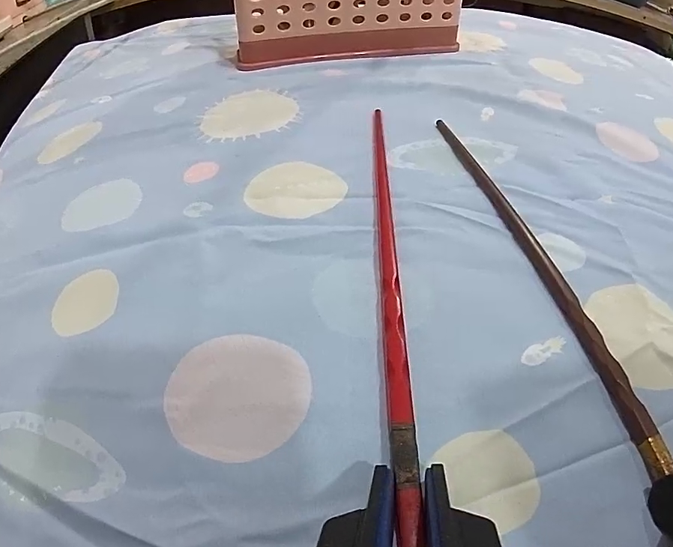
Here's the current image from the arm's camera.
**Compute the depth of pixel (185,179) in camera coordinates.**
23.1 cm

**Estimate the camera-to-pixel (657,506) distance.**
10.0 cm

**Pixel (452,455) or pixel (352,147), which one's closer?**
pixel (452,455)

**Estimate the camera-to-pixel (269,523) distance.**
11.3 cm

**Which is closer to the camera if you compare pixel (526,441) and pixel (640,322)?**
pixel (526,441)

